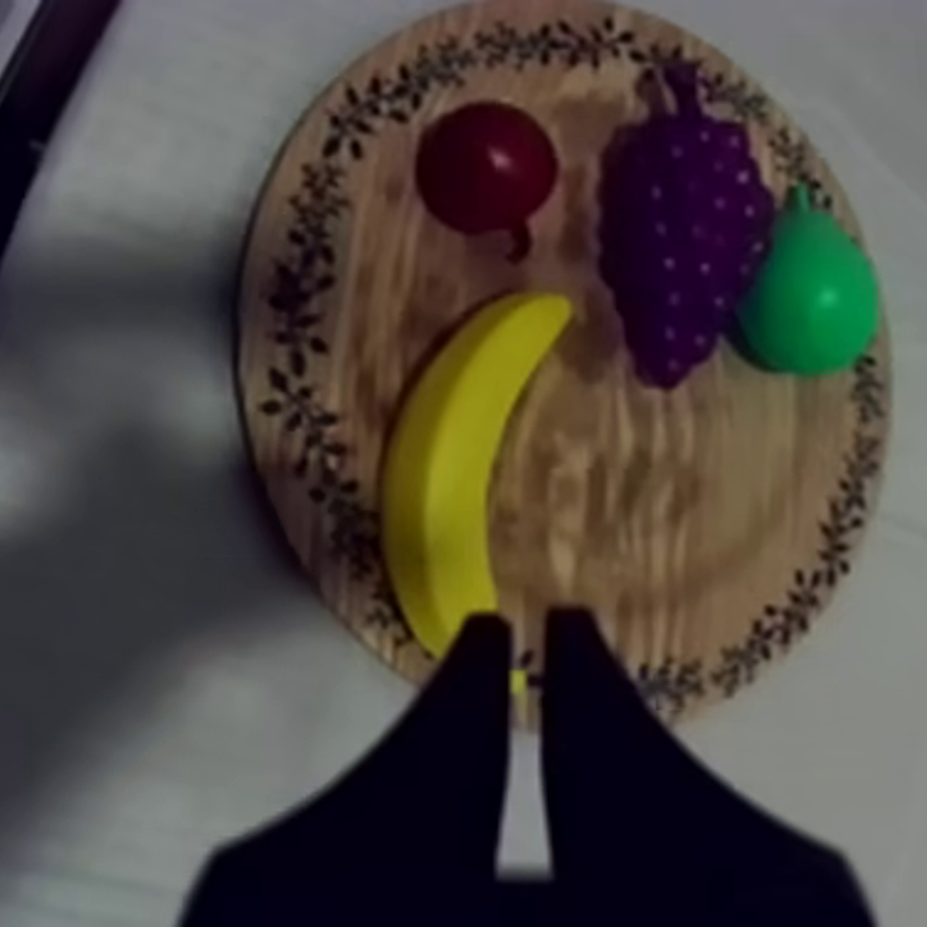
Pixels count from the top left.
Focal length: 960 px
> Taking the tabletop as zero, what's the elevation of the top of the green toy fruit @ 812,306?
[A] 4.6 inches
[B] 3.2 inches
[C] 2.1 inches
C
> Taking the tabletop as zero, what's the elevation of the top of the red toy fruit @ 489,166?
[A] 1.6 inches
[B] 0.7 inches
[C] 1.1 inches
A
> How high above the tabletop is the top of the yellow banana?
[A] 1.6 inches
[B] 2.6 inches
A
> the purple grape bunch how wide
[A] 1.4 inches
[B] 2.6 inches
B
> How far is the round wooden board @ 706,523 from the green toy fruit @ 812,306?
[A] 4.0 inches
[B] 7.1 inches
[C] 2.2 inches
A
